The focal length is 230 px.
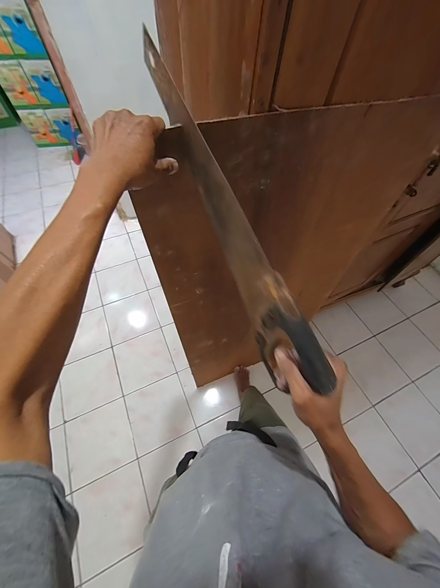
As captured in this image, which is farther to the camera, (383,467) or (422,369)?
(422,369)

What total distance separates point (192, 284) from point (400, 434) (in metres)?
1.506

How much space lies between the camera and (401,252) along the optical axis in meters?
1.117

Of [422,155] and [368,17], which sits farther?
[422,155]

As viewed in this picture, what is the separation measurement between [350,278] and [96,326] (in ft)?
4.975

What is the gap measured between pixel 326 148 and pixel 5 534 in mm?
568

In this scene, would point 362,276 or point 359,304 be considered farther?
point 359,304

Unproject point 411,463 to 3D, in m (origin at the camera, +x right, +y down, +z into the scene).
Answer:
(0.960, 0.849, 1.159)

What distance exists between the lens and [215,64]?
1.347 ft

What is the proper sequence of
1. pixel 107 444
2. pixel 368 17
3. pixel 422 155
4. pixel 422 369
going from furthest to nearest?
pixel 422 369 → pixel 107 444 → pixel 422 155 → pixel 368 17

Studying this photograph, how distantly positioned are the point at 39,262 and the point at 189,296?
416mm

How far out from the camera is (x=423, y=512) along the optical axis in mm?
1054

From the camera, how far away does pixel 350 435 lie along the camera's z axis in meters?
1.273

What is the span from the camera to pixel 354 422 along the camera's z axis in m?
1.283

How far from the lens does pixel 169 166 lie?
1.065ft

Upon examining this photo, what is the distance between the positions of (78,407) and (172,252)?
1229 mm

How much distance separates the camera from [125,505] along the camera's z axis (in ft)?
3.437

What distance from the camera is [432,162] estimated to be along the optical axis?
0.496m

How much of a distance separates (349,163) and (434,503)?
156.8cm

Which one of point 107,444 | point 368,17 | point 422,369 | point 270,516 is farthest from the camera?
point 422,369

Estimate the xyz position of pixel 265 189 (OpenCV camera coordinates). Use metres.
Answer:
(0.085, -0.195, 0.434)

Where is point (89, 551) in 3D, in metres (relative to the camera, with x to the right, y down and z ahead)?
(-0.541, 1.063, 0.955)

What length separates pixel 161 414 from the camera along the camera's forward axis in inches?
49.24
